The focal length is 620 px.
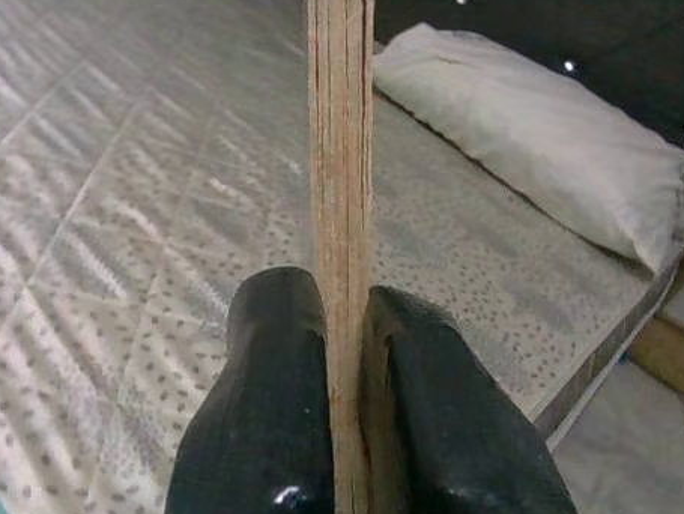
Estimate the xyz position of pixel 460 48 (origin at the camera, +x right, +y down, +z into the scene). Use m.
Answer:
(0.218, -0.386, 1.155)

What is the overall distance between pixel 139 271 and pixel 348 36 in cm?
48.0

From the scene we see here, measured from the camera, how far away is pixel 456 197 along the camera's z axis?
0.956 metres

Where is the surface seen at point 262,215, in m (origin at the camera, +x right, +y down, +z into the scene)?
(-0.091, -0.047, 0.691)

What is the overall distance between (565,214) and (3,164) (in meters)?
0.827

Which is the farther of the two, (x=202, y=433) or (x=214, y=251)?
(x=214, y=251)

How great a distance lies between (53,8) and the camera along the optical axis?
0.916m

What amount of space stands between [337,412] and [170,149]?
679 mm

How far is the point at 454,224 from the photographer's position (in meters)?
0.875

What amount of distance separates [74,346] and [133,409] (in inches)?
2.77

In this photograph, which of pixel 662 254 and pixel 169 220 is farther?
pixel 662 254

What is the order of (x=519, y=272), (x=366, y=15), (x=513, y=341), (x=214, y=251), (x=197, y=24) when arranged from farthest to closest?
(x=197, y=24) → (x=519, y=272) → (x=513, y=341) → (x=214, y=251) → (x=366, y=15)

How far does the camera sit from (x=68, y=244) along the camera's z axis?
53.1 centimetres

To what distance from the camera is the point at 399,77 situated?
1.160 m

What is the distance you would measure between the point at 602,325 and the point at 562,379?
170 millimetres

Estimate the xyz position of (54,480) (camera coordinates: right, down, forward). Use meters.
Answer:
(-0.179, 0.139, 0.366)

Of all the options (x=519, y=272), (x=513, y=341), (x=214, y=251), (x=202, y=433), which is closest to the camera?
(x=202, y=433)

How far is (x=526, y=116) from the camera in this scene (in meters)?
1.043

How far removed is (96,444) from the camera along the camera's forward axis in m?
0.397

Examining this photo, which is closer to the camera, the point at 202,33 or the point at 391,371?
the point at 391,371

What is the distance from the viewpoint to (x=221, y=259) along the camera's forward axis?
600mm

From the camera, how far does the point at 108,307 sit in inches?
19.38

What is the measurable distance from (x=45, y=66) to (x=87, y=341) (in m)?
0.473
